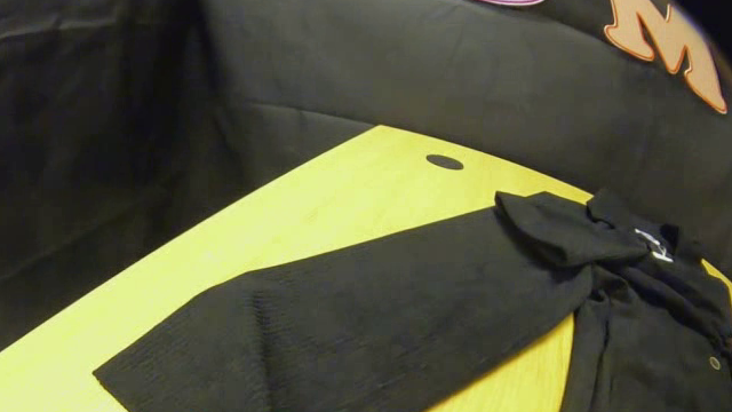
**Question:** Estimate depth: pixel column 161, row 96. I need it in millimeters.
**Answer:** 557

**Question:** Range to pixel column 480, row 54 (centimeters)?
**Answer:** 58.1

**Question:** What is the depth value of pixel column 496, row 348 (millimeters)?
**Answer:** 188

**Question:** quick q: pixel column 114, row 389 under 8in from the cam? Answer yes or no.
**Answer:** Yes

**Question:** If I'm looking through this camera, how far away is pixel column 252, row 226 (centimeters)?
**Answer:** 26.0

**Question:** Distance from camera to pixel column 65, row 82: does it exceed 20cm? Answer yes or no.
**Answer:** Yes

